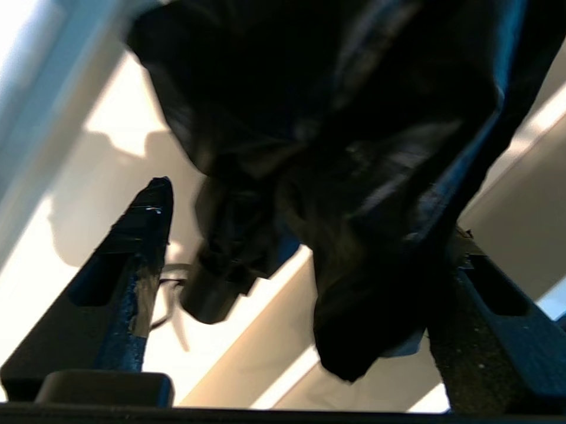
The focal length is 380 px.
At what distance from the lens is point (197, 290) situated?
212 millimetres

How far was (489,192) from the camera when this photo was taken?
20.7 centimetres

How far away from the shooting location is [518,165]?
0.201 m

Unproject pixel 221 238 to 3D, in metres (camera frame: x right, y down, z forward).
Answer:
(-0.031, 0.013, 0.184)

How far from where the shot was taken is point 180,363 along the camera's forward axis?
0.952 feet

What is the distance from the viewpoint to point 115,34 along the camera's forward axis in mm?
179

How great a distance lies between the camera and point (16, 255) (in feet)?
0.726

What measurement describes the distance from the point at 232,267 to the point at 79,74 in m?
0.126

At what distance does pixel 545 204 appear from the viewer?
0.180m

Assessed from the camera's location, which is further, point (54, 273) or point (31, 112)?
point (54, 273)

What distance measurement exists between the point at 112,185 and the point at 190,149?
8.8cm

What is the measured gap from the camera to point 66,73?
18.1cm

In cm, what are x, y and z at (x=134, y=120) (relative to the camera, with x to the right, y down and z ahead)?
(-8.2, -5.1, 20.2)

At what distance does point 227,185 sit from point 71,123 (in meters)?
0.100

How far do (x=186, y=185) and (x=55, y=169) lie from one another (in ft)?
0.242

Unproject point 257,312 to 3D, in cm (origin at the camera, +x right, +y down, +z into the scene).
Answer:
(-2.0, 7.6, 28.7)

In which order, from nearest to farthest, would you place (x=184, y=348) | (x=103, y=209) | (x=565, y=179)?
1. (x=565, y=179)
2. (x=103, y=209)
3. (x=184, y=348)

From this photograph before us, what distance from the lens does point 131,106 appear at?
19.9 cm

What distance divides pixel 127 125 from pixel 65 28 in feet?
0.176

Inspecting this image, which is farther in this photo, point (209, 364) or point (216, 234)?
point (209, 364)

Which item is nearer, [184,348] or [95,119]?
[95,119]

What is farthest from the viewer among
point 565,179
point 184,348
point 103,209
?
point 184,348
